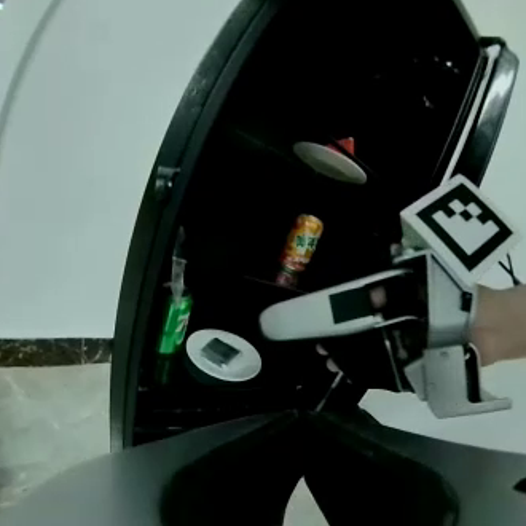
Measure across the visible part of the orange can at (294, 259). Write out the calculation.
Physical span ≈ 14.5 cm
Edges: (284, 285), (312, 215)
Span in the image = √((312 - 284)² + (285 - 215)²) = 75 px
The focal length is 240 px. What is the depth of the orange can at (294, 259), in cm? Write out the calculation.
Distance from the camera = focal length × physical span / span in the image = 240 × 14.5 / 75 = 46.4 cm
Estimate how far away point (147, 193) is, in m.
0.177
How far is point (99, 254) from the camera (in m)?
0.426
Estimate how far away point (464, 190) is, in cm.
14.1
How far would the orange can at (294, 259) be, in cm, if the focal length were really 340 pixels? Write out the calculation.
Distance from the camera = focal length × physical span / span in the image = 340 × 14.5 / 75 = 65.7 cm
